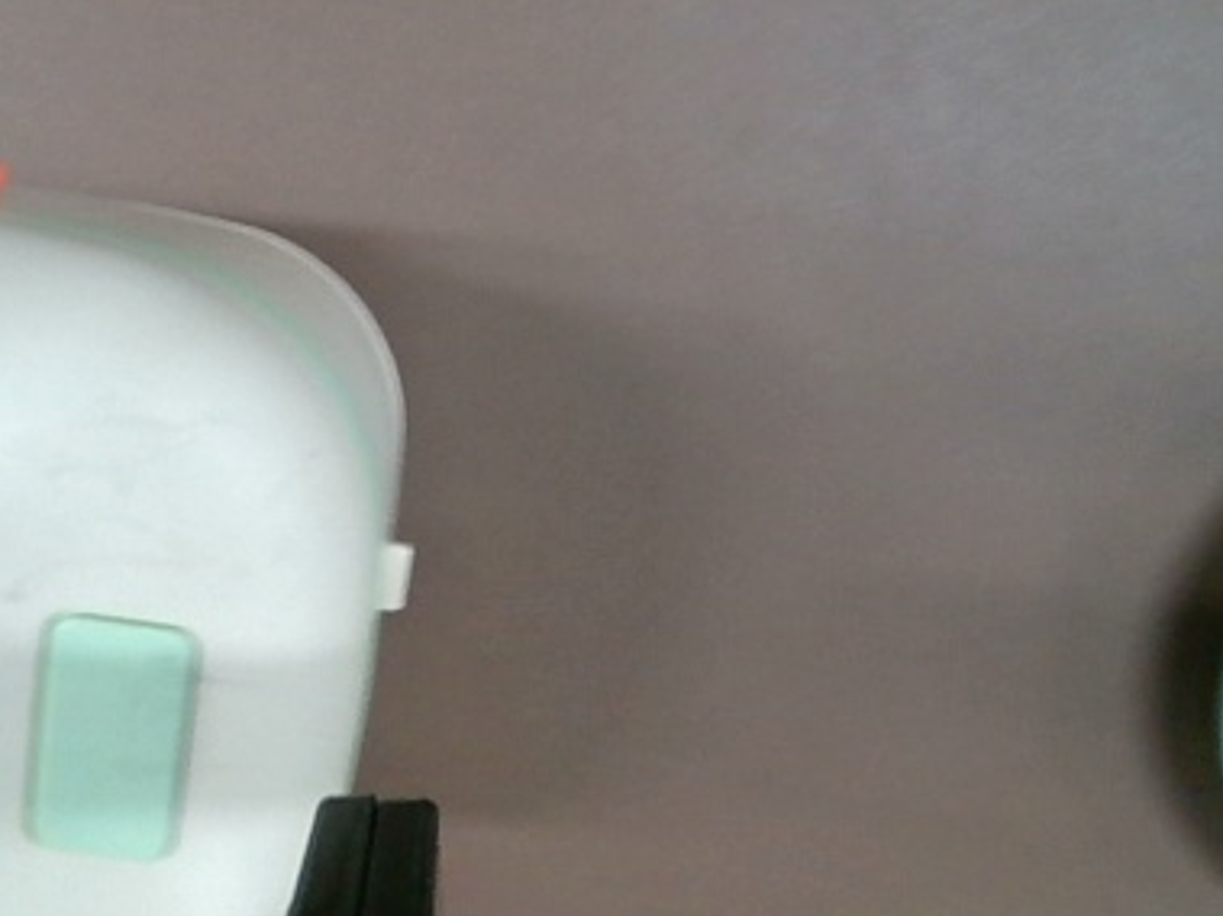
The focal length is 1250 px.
How wide is the green button from the gripper's point of view?
About 26 millimetres.
